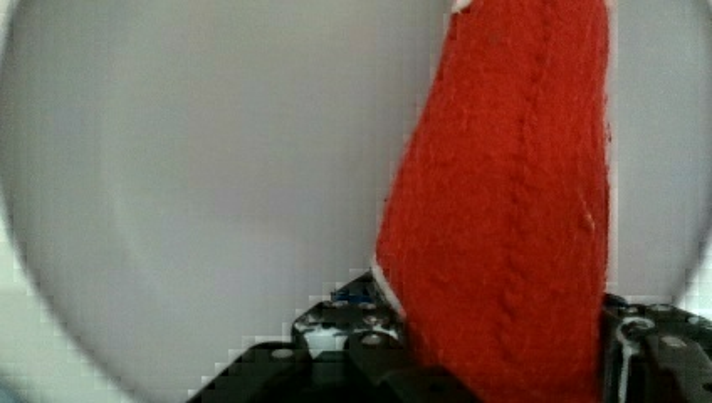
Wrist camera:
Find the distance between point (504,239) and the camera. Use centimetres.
14.8 centimetres
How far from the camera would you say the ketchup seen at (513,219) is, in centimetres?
14.8 centimetres
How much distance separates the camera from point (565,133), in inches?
6.0 inches
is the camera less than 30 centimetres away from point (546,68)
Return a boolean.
true
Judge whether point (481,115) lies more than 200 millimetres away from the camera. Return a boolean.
false
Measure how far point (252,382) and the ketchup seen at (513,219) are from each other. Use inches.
3.5 inches
